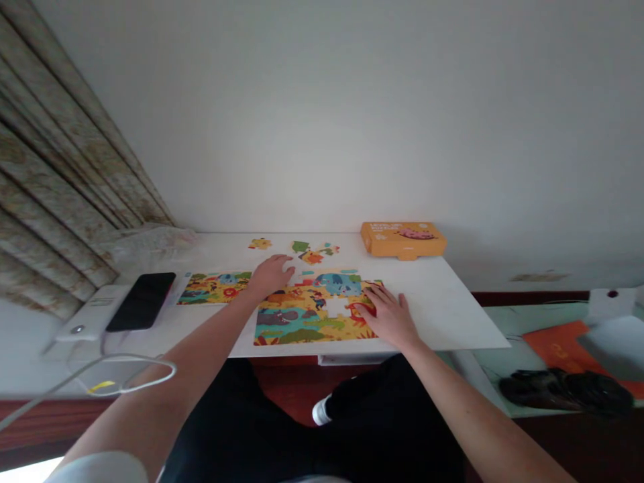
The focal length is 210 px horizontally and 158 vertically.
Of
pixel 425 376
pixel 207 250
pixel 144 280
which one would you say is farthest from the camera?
pixel 207 250

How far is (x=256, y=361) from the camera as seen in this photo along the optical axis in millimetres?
919

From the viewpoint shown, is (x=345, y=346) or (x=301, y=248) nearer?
(x=345, y=346)

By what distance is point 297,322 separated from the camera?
448 millimetres

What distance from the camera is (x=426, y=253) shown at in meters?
0.62

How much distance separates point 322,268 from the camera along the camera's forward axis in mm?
583

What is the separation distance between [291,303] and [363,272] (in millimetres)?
223

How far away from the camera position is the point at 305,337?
0.42 m

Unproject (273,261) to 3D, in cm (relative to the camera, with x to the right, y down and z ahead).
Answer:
(-11.6, 6.5, 49.5)

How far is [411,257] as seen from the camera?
620 millimetres

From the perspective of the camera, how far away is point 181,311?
45.9 cm

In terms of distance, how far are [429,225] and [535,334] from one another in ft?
1.98

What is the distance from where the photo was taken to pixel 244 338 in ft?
1.37

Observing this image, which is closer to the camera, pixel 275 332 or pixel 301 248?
pixel 275 332

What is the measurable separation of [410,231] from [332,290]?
353 mm

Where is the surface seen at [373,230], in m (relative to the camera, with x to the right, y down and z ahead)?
(0.161, -0.043, 0.657)

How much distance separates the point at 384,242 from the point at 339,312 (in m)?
0.29

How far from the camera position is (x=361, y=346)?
417 mm

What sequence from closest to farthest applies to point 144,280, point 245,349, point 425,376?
point 425,376 < point 245,349 < point 144,280

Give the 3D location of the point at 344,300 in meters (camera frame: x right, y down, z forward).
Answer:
(0.054, 0.187, 0.497)

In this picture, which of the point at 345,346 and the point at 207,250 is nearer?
the point at 345,346

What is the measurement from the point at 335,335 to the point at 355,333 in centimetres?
4.2

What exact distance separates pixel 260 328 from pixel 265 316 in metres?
0.03
